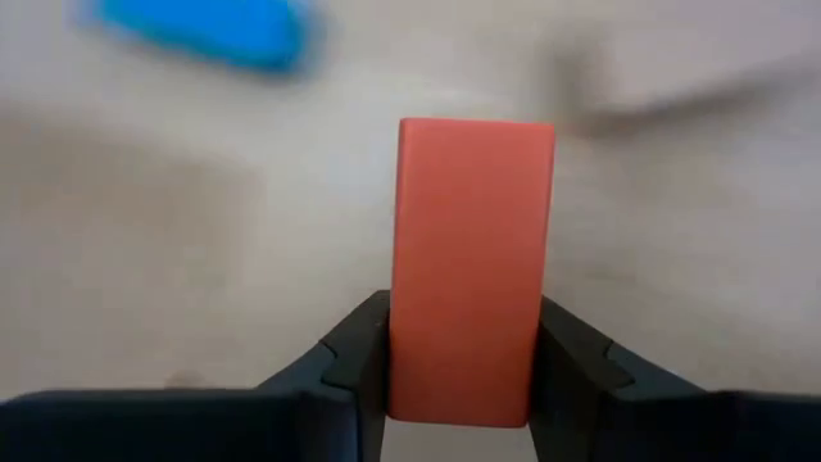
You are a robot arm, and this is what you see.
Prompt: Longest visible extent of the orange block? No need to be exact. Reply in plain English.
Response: Roughly 6 cm at its longest.

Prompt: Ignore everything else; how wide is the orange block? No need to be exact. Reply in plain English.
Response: Just about 3 cm.

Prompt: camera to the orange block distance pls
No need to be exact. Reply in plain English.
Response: 8 cm from the camera.

